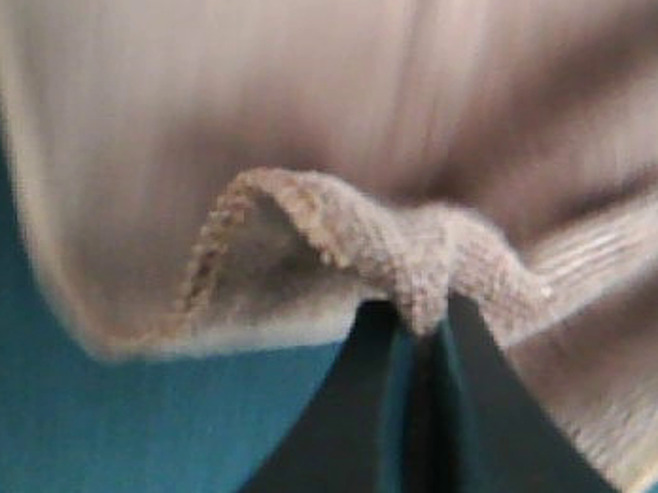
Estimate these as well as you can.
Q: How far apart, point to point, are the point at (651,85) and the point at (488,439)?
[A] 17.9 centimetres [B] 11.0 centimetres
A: A
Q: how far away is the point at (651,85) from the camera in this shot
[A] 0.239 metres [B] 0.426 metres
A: A
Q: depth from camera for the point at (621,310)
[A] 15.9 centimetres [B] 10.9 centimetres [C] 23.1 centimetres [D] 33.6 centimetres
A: C
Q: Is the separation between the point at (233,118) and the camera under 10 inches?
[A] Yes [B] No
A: A
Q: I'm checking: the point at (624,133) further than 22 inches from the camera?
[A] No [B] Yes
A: A
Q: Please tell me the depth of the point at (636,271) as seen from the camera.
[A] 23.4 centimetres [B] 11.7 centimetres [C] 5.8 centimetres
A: A
